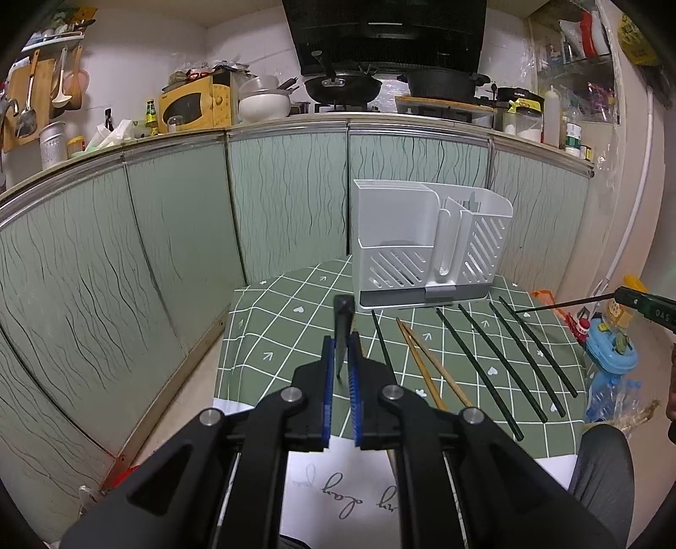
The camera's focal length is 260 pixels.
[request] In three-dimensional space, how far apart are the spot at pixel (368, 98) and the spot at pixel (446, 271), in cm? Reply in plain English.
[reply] Straight-line distance, the spot at pixel (368, 98) to the spot at pixel (446, 271): 90.3 cm.
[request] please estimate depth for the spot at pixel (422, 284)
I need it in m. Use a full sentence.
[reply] The spot at pixel (422, 284) sits 0.383 m from the camera.
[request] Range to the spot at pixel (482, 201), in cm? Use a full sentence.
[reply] Measured from the camera, the spot at pixel (482, 201) is 38.5 cm away.
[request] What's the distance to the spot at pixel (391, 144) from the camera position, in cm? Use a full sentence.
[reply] The spot at pixel (391, 144) lies at roughly 70.3 cm from the camera.
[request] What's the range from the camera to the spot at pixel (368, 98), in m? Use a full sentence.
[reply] From the viewpoint of this photo, the spot at pixel (368, 98) is 0.878 m away.
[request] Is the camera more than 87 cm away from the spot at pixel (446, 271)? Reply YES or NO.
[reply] NO
